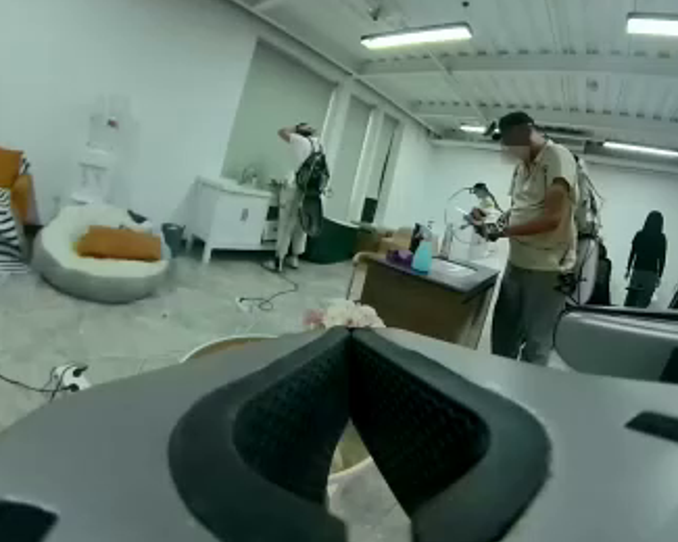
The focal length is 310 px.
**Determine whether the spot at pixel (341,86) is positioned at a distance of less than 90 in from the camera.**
no

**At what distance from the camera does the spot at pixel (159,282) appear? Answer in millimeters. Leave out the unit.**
2060

